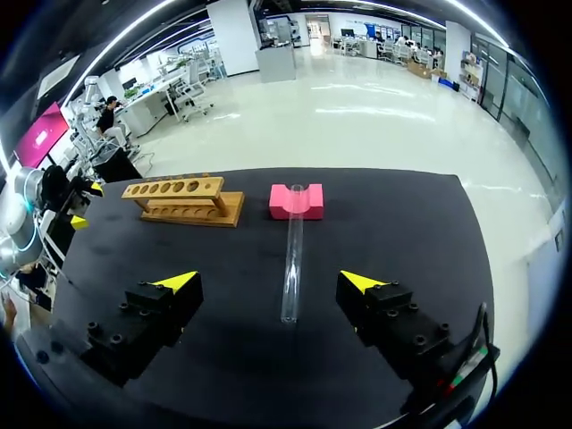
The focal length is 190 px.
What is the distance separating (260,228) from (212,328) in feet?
0.568

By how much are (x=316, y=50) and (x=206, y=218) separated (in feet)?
20.540

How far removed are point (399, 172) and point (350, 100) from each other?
2627mm

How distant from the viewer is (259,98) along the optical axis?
2703 millimetres

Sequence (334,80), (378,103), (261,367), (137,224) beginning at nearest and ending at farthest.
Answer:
(261,367) → (137,224) → (378,103) → (334,80)

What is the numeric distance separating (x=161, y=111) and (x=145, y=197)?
13.693ft

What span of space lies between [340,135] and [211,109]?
87.79 inches

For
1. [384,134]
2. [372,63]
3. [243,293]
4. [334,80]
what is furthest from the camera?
[372,63]

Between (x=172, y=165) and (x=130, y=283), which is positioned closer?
(x=130, y=283)

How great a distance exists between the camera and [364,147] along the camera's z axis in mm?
1630

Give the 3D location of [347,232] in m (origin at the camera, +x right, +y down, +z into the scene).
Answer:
(0.111, 0.038, 0.270)

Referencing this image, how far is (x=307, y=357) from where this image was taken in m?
0.175

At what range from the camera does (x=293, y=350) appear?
0.604ft

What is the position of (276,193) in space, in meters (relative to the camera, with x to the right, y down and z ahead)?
(0.004, -0.022, 0.287)

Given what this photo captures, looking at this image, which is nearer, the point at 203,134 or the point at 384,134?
the point at 384,134

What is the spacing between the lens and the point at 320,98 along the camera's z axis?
2402 millimetres

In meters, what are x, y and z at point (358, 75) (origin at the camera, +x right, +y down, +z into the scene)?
(1.818, -2.845, 3.014)

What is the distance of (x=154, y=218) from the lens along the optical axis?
0.344m

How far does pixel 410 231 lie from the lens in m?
0.249

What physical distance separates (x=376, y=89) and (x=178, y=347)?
12.519 ft

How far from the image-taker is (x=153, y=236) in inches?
12.89

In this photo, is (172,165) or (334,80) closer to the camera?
(172,165)

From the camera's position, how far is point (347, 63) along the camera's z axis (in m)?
3.597
